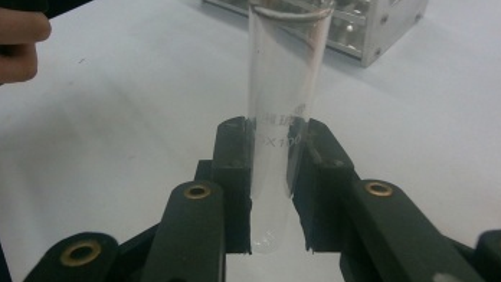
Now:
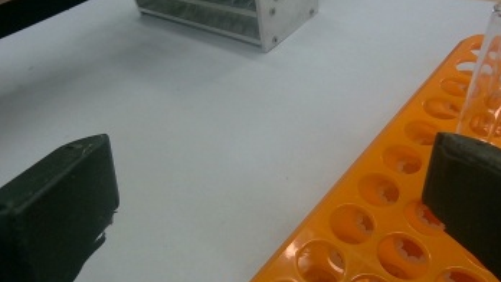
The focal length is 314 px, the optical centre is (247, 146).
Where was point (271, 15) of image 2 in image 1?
[382, 23]
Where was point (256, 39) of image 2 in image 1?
[356, 50]
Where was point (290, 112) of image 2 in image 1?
[411, 157]
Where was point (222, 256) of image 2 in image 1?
out of view
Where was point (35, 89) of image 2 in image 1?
[88, 88]
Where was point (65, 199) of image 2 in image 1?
on the gripper
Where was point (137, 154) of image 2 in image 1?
hidden
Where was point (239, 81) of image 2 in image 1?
[337, 103]
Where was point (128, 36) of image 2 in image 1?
[190, 29]
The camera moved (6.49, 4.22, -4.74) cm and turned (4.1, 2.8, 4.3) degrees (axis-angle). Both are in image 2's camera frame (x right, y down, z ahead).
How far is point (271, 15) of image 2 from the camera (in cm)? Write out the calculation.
In image 1: (382, 23)
Lens distortion: small
Corrected for the turn = (382, 23) rotated by (-4.1, -2.8, -4.3) degrees = (353, 42)
Shift in x = 353 - 271 = 82 px
Pixels from centre = 353 - 247 = 106 px
Depth = (focal length × move right - pixels from centre × move ahead) / shift = (314 × 6.49 - 106 × (-4.74)) / 82 = (2037.86 - (-502.44)) / 82 = 2540.3 / 82 = 31.0 cm
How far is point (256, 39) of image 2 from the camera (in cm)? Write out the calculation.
In image 1: (356, 50)
Lens distortion: small
Corrected for the turn = (356, 50) rotated by (-4.1, -2.8, -4.3) degrees = (331, 68)
Shift in x = 331 - 256 = 75 px
Pixels from centre = 331 - 247 = 84 px
Depth = (focal length × move right - pixels from centre × move ahead) / shift = (314 × 6.49 - 84 × (-4.74)) / 75 = (2037.86 - (-398.16)) / 75 = 2436.02 / 75 = 32.5 cm
